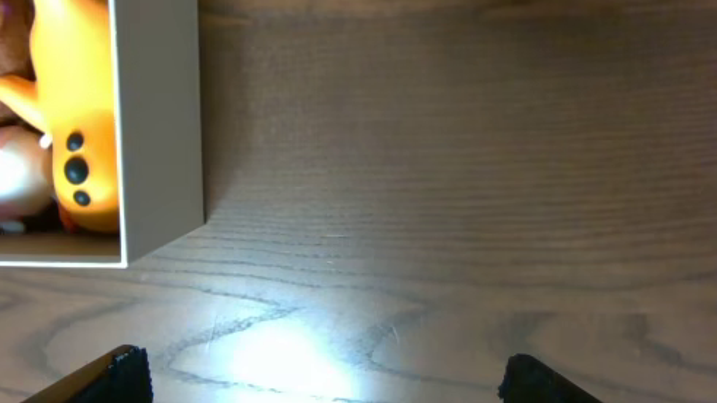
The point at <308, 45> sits 29.0 centimetres from the camera.
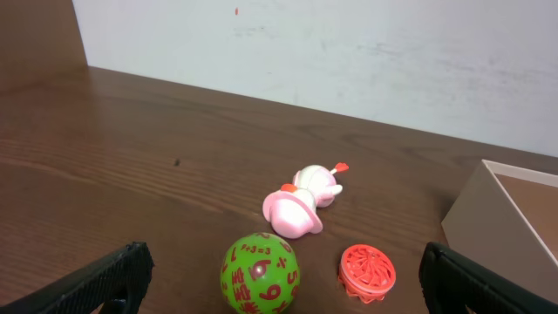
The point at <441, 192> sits 42.6 centimetres from the camera.
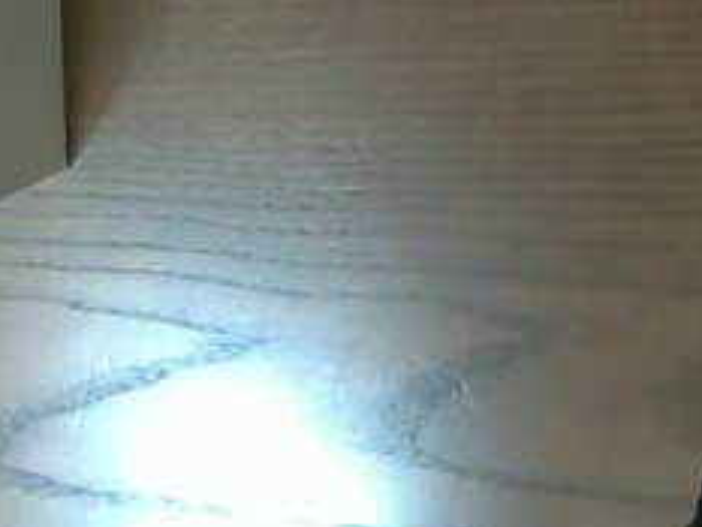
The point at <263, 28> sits 29.0 centimetres from the camera.
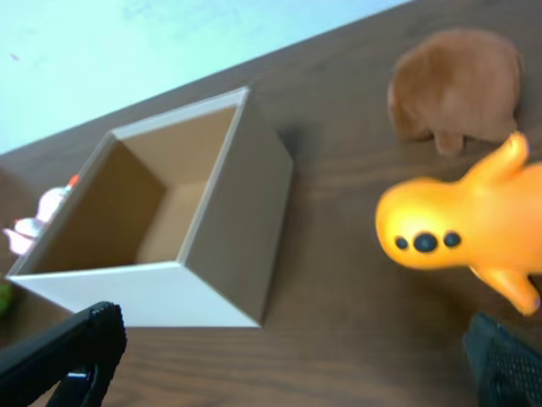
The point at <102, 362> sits 9.0 centimetres from the camera.
